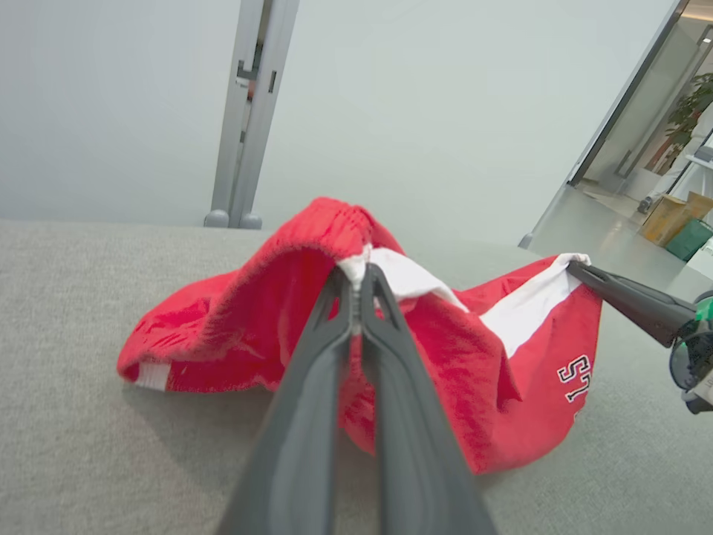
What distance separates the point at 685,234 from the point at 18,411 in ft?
11.833

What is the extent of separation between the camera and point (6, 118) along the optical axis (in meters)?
0.441

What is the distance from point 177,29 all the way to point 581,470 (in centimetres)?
67.0

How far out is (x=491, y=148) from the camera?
0.898 meters

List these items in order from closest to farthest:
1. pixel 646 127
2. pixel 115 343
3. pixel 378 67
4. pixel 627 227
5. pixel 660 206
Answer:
pixel 115 343 < pixel 378 67 < pixel 660 206 < pixel 627 227 < pixel 646 127

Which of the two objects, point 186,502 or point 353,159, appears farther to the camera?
point 353,159

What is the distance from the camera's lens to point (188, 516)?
16.5cm

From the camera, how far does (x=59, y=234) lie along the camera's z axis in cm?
29.5

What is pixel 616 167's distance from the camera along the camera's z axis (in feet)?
12.613

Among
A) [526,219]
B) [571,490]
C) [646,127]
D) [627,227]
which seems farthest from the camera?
[646,127]

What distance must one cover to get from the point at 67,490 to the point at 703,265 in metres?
3.531

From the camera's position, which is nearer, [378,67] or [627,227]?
[378,67]

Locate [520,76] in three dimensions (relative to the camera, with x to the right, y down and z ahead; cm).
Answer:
(36.8, -43.0, 80.2)

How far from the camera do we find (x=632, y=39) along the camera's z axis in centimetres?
88.7

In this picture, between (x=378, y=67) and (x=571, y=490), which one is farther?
(x=378, y=67)

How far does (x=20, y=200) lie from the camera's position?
1.655 feet

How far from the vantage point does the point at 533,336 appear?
0.782 feet

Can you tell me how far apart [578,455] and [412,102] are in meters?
0.646

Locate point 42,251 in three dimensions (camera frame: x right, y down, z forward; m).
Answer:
(-0.246, -0.012, 0.269)

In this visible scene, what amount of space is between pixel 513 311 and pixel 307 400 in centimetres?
21.8

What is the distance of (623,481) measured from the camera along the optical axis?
0.285 m

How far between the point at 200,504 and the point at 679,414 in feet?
1.591

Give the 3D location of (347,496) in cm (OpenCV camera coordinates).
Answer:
(-0.5, 12.5, 19.8)
